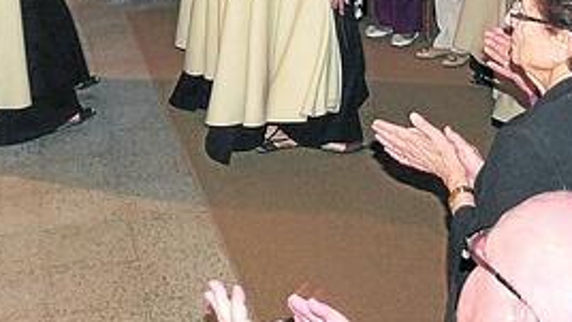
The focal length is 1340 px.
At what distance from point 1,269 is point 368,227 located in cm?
156

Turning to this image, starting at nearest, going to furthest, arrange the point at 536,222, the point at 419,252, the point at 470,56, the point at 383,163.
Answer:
the point at 536,222 → the point at 419,252 → the point at 383,163 → the point at 470,56

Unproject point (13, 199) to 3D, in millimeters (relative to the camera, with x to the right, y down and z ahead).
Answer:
(-1286, 185, 6277)

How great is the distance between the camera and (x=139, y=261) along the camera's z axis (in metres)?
5.49

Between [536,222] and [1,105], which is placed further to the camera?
[1,105]

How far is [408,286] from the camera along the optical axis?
5.21 meters

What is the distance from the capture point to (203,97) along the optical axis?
7400 millimetres

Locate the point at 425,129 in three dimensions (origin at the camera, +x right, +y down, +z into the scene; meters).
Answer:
(0.32, -0.07, 3.10)

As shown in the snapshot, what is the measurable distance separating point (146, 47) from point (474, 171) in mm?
6008

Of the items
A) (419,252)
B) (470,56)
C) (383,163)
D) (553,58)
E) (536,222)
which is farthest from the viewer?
(470,56)

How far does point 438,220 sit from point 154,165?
5.01 feet

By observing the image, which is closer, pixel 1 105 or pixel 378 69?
pixel 1 105

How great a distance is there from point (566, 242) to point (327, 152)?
486cm

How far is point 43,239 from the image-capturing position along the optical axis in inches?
227

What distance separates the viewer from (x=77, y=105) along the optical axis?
7.30 metres

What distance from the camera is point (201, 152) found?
6782 mm

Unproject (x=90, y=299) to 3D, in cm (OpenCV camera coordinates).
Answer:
(-75, 54, 516)

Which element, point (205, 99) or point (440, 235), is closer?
point (440, 235)

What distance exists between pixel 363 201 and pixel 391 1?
9.58 feet

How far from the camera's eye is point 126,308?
5074 millimetres

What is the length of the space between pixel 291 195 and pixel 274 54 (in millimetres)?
731

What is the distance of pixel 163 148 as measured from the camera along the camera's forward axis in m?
6.87

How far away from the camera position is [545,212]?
1919 mm
